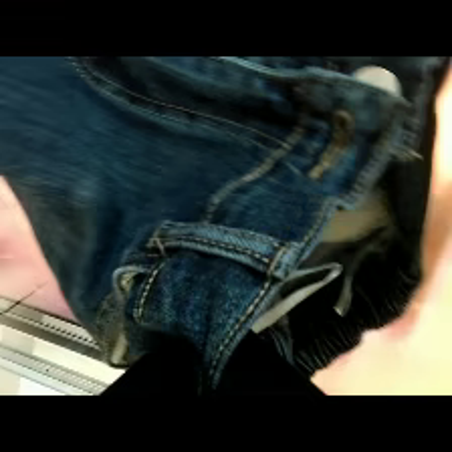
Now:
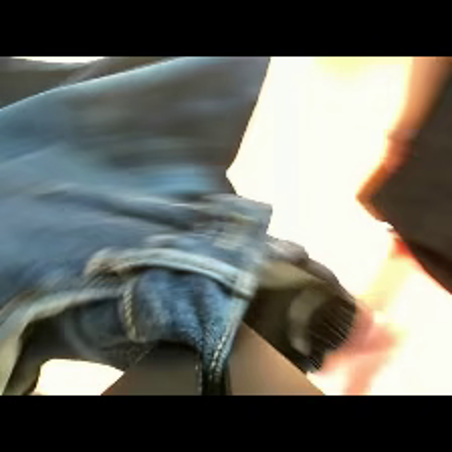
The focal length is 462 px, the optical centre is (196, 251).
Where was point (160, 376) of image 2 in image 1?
on the gripper
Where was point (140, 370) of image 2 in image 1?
on the gripper
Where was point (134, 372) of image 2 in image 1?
on the gripper
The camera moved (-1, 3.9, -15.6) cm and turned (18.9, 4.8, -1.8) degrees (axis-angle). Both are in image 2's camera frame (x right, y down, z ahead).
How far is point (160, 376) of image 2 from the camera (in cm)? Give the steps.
Match in image 1: it moves with the camera, so can't triangulate
Estimated depth ≈ 13.5 cm
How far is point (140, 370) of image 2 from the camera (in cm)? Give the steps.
Match in image 1: it moves with the camera, so can't triangulate
Estimated depth ≈ 13.8 cm
